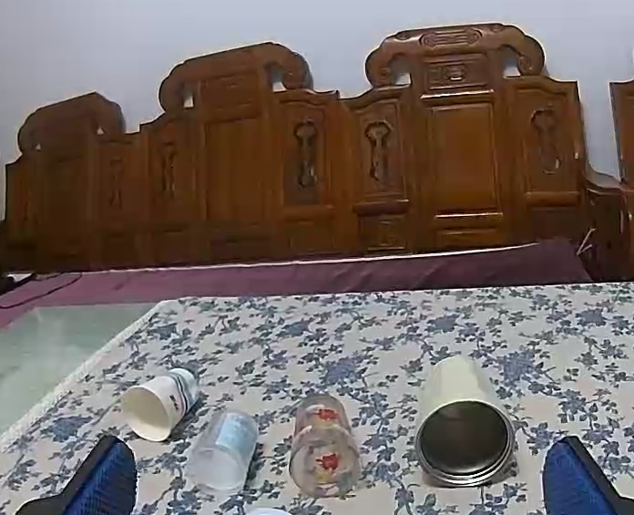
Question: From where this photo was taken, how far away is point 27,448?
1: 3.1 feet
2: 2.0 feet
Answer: 2: 2.0 feet

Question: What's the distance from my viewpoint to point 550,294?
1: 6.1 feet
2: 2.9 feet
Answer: 2: 2.9 feet

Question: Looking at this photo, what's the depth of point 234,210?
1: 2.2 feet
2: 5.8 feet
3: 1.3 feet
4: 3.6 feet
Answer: 2: 5.8 feet

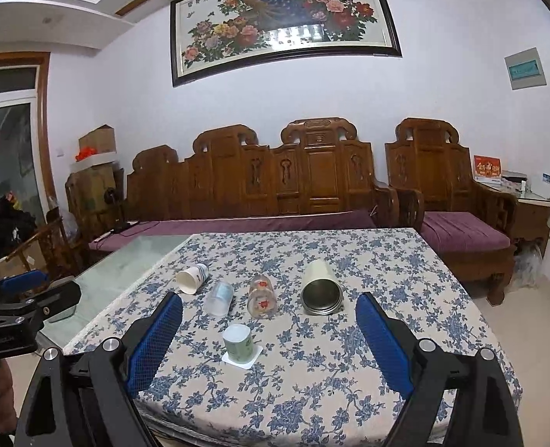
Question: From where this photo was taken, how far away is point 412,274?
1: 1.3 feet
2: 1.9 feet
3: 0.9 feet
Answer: 2: 1.9 feet

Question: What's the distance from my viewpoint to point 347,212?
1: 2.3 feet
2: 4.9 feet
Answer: 2: 4.9 feet

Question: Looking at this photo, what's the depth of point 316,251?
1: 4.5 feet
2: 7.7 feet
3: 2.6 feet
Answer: 3: 2.6 feet

